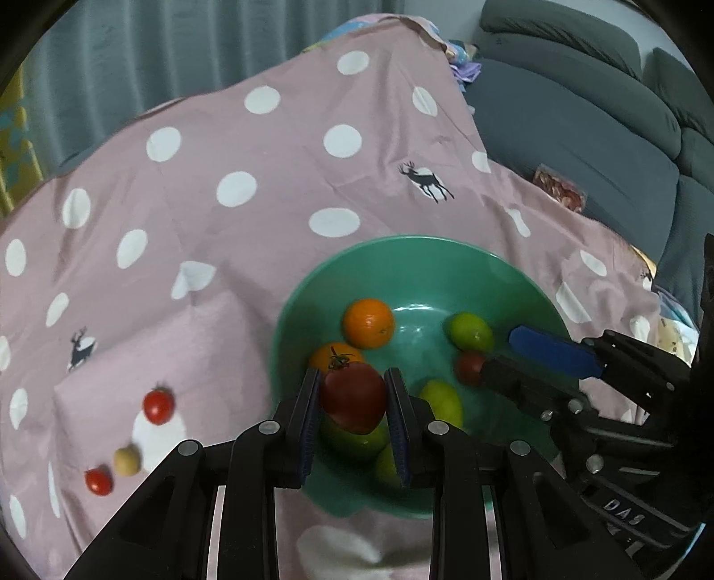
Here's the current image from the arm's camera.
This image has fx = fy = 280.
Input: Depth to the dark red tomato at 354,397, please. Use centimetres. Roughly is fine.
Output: ~10cm.
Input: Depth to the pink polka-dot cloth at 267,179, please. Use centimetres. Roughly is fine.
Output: ~41cm.
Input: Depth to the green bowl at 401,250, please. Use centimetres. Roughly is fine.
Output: ~23cm.
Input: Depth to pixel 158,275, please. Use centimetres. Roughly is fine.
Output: ~30cm.
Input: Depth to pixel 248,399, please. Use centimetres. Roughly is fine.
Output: ~19cm.
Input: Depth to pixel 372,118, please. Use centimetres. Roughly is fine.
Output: ~42cm.
